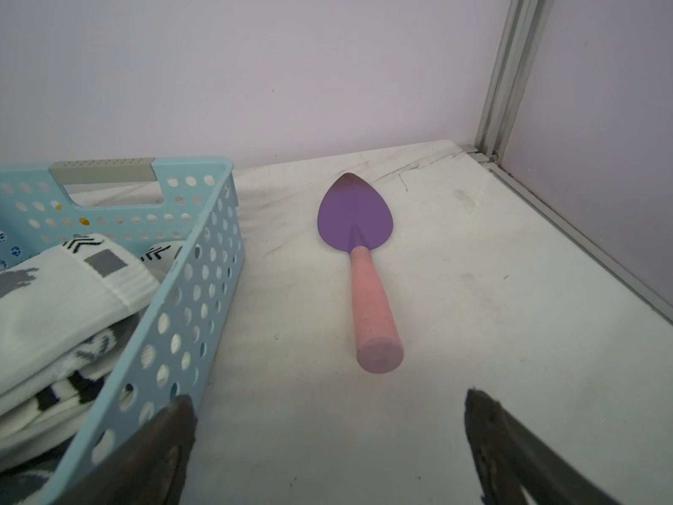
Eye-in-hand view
Query: Suppose you drive the end effector forward by 24 cm. Would you still come up short of the purple trowel at (363, 270)?
Result: No
Query: Is the purple trowel at (363, 270) to your left, gripper-wise?
Result: No
